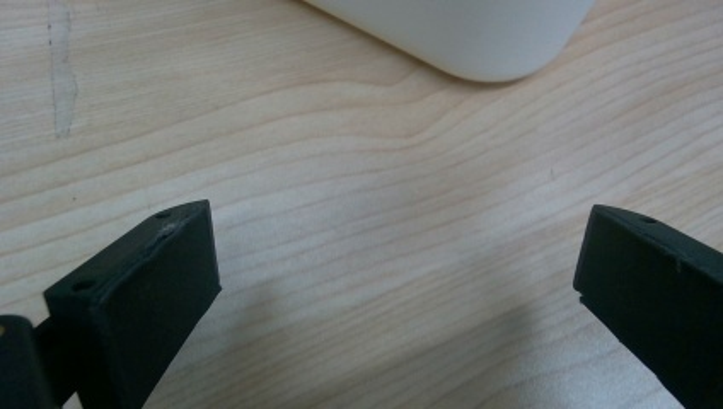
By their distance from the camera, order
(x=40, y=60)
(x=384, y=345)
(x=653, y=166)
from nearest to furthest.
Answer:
(x=384, y=345)
(x=653, y=166)
(x=40, y=60)

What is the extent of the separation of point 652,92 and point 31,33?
0.25 m

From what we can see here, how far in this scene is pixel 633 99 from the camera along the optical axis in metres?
0.14

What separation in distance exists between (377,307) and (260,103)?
0.09 meters

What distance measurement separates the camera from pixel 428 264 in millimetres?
113

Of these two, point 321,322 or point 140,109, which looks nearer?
point 321,322

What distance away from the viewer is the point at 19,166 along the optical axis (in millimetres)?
127

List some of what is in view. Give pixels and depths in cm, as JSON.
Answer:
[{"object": "white bin", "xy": [478, 38], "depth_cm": 12.0}]

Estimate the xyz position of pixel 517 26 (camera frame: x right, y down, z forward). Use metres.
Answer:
(0.048, -0.055, 0.113)

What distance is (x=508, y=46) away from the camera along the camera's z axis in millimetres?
121

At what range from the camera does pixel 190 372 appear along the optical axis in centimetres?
10.0

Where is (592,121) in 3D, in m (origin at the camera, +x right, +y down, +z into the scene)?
(0.085, -0.031, 0.135)

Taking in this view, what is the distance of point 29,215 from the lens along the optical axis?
0.390 ft

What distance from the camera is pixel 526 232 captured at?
117mm

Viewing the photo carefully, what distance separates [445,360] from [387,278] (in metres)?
0.03

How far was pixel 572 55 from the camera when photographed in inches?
5.87

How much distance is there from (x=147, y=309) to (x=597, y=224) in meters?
0.09

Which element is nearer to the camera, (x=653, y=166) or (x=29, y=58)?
(x=653, y=166)
